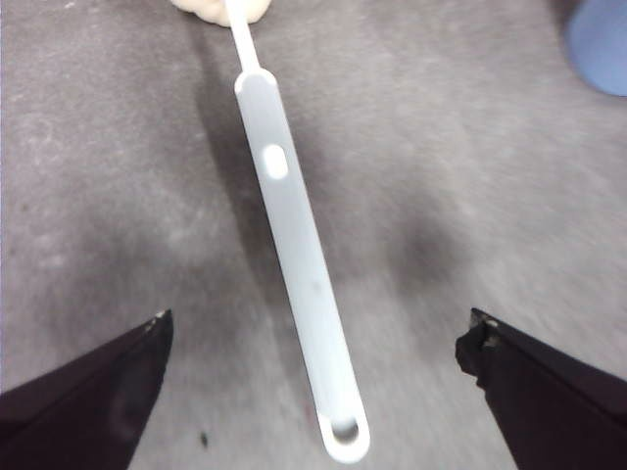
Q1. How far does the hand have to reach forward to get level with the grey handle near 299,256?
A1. 5.7 cm.

